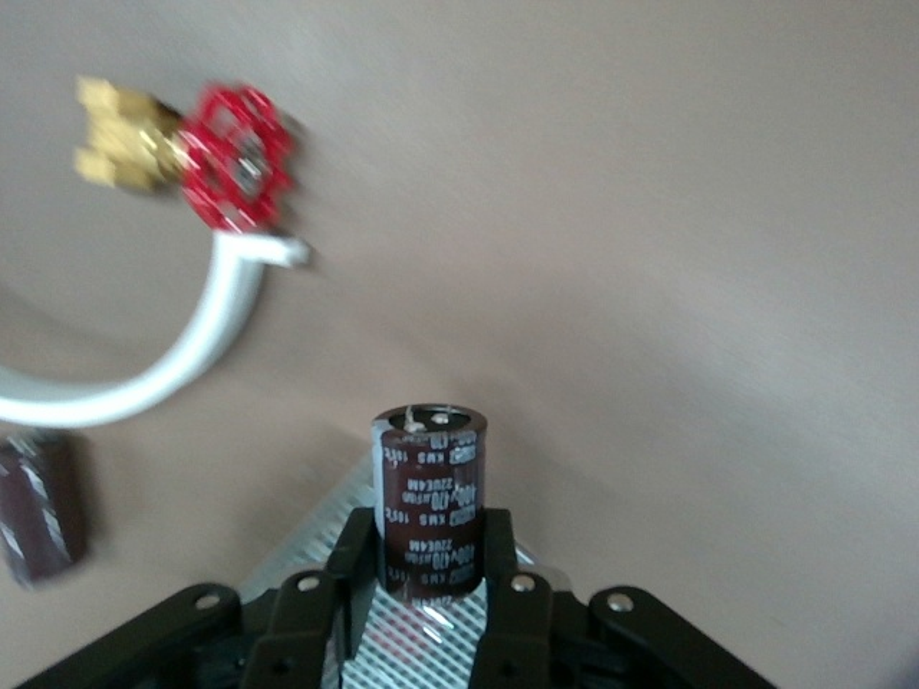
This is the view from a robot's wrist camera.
Q1. What length does the dark brown electrolytic capacitor at (427, 497) have?
A. 2 inches B. 1 inch
A1. A.

Q2. Identify whichever of the red-handled valve at (237, 155) and the dark brown electrolytic capacitor at (427, 497) lies farther from the camera.
A. the dark brown electrolytic capacitor B. the red-handled valve
A2. B.

Q3. Let's figure out how wide the dark brown electrolytic capacitor at (427, 497) is.
A3. 1 inch

Q4. Distance between the red-handled valve at (237, 155) and the dark brown electrolytic capacitor at (427, 497) please
A. 5 inches B. 3 inches
A4. A.

